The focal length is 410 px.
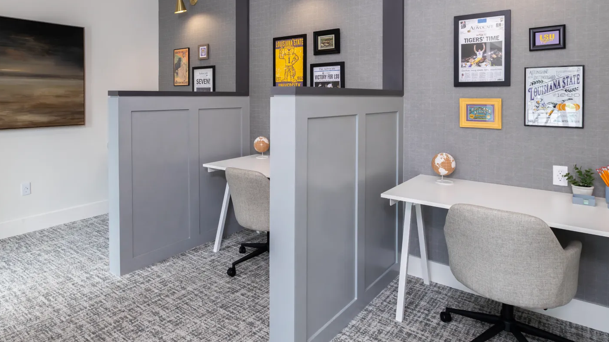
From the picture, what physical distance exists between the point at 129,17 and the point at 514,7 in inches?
147

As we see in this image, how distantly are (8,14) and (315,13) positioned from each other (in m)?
2.66

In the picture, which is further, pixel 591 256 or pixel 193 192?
pixel 193 192

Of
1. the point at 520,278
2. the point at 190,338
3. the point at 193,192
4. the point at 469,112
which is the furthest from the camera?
the point at 193,192

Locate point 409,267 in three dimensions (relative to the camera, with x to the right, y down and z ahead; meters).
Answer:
(0.74, 0.68, 3.02)

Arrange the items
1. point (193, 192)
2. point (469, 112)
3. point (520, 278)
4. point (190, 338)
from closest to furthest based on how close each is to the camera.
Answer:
point (520, 278)
point (190, 338)
point (469, 112)
point (193, 192)

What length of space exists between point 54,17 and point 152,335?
125 inches

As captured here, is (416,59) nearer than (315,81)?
Yes

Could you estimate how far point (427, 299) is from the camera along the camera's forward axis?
106 inches

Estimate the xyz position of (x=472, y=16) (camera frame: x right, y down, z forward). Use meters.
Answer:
(1.05, -0.97, 2.60)

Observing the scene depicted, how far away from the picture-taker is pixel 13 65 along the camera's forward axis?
3.36m

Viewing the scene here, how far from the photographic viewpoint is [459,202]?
84.3 inches

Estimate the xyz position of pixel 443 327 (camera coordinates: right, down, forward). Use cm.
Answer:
(76, 86, 235)

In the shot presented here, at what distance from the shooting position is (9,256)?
3.16m

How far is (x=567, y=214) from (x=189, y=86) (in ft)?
11.9

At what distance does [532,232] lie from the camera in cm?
169

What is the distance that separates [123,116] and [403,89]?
194 centimetres

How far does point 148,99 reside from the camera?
9.30 feet

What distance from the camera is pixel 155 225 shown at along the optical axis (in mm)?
3037

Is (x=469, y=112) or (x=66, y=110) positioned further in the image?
(x=66, y=110)

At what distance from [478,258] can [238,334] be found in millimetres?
1270

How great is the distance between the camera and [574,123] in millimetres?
2368

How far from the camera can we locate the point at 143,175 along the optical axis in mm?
2894
